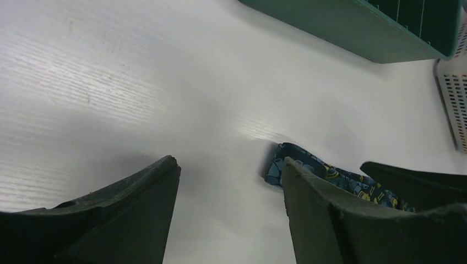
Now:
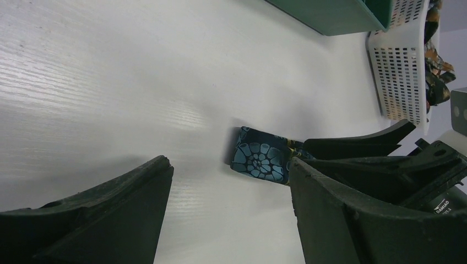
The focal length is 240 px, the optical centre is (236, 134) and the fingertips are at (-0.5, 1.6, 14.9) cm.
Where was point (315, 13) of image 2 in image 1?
[363, 43]
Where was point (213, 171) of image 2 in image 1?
[249, 183]
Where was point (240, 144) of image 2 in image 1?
[275, 159]
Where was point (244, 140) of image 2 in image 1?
[279, 156]
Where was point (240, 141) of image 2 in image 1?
[275, 156]
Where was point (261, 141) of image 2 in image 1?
[297, 160]
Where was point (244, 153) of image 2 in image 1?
[278, 167]
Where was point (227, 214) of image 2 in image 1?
[259, 226]
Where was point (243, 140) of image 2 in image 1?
[278, 156]
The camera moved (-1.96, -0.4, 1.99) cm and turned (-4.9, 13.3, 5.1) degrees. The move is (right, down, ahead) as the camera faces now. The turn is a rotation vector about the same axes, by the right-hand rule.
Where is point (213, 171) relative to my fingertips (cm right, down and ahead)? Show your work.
Match in image 1: (249, 183)
Lens distortion: small
Corrected for the turn = (249, 183) rotated by (4.9, -13.3, -5.1) degrees = (196, 163)
Disparity in x = 196 − 213 = -17 px
Pixels from centre = 196 − 236 = -40 px
Depth = (focal length × move right − pixels from centre × move ahead) / disparity = (240 × (-1.96) − (-40) × 1.99) / (-17) = (-470.4 − (-79.6)) / (-17) = -390.8 / (-17) = 23.0 cm
Right of the camera = (x − centre x) × depth / focal length = (213 − 236) × 23.0 / 240 = -2.2 cm
Down from the camera = (y − centre y) × depth / focal length = (171 − 134) × 23.0 / 240 = 3.5 cm
From the fingertips = (right, down, depth) − fingertips = (-2.2, 3.5, 23.0) − (-0.5, 1.6, 14.9) = (-1.7, 1.9, 8.1) cm
Between the fingers? no
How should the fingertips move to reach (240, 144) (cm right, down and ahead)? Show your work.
Match in image 1: (275, 159)
Lens distortion: small
Corrected for the turn = (275, 159) rotated by (4.9, -13.3, -5.1) degrees = (220, 137)
Disparity in x = 220 − 240 = -20 px
Pixels from centre = 220 − 236 = -16 px
Depth = (focal length × move right − pixels from centre × move ahead) / disparity = (240 × (-1.96) − (-16) × 1.99) / (-20) = (-470.4 − (-31.84)) / (-20) = -438.56 / (-20) = 21.9 cm
Right of the camera = (x − centre x) × depth / focal length = (240 − 236) × 21.9 / 240 = 0.4 cm
Down from the camera = (y − centre y) × depth / focal length = (144 − 134) × 21.9 / 240 = 0.9 cm
From the fingertips = (right, down, depth) − fingertips = (0.4, 0.9, 21.9) − (-0.5, 1.6, 14.9) = (0.9, -0.7, 7.0) cm
Between the fingers? no
